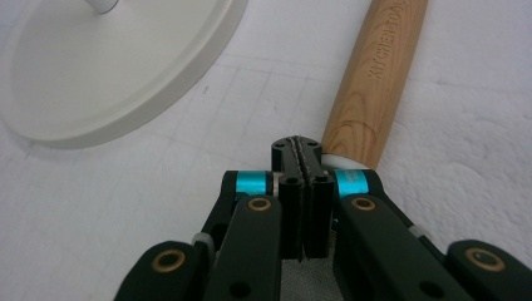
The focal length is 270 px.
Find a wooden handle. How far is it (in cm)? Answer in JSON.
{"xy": [378, 82], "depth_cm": 10.6}
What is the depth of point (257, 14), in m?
0.154
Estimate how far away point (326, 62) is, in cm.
12.8
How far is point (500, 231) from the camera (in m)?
0.085
